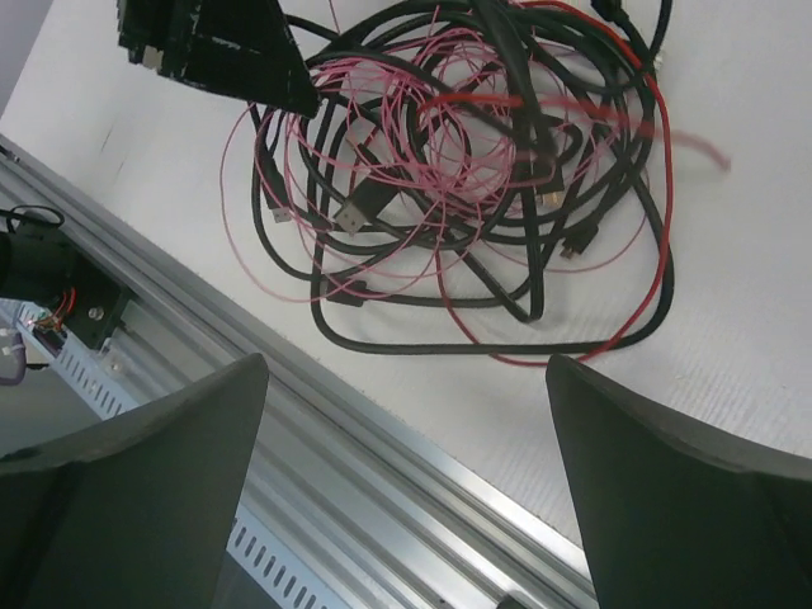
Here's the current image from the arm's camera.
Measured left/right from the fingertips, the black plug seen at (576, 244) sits 10 centimetres right.
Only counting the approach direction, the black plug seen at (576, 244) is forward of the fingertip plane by 14 centimetres.
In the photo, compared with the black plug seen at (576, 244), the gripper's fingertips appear lower.
